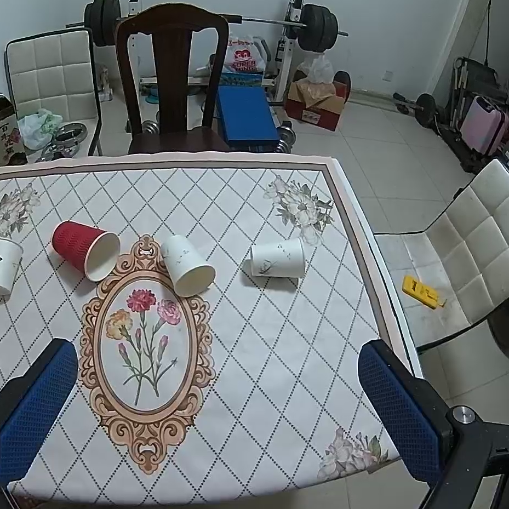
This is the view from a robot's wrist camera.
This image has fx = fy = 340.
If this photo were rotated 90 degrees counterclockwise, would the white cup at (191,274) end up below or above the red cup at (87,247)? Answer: above
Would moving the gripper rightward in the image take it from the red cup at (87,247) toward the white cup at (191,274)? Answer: yes
